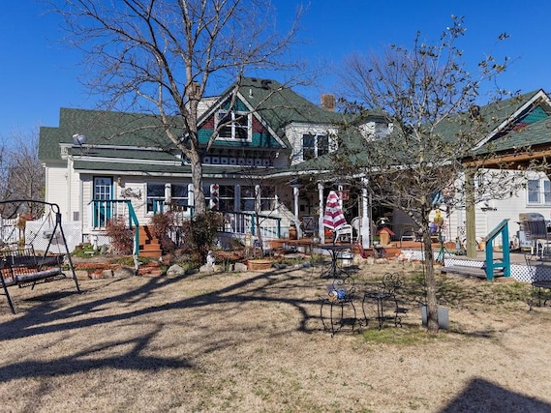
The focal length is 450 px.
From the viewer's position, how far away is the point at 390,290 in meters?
9.14

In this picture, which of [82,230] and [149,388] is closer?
[149,388]

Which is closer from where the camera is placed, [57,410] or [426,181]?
[57,410]

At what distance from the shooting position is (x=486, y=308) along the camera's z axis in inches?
319

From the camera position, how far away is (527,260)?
992 centimetres

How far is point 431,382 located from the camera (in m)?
4.71

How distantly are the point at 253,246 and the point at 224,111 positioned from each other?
8.81 metres

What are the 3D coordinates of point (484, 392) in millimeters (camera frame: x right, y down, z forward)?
(2046, 1819, 4480)

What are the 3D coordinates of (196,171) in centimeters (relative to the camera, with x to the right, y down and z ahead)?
(-289, -127, 1646)

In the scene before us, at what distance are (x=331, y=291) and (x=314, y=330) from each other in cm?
77

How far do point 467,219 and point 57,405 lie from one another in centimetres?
1106

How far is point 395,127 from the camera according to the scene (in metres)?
7.29

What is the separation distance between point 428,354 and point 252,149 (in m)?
17.0

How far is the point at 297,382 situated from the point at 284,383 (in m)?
0.14

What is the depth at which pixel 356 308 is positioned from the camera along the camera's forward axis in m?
8.17

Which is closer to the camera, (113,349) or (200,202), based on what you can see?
(113,349)

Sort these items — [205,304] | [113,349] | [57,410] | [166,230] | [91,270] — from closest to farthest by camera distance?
[57,410], [113,349], [205,304], [91,270], [166,230]

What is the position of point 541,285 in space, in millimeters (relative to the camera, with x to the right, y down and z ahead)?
(4602, 1373, 7936)

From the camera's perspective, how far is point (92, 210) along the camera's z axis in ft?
58.6

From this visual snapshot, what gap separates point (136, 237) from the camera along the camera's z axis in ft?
40.3

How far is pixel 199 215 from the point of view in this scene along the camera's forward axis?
13410 millimetres

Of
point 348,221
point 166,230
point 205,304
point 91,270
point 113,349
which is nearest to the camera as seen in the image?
point 113,349

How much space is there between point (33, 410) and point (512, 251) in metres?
14.8
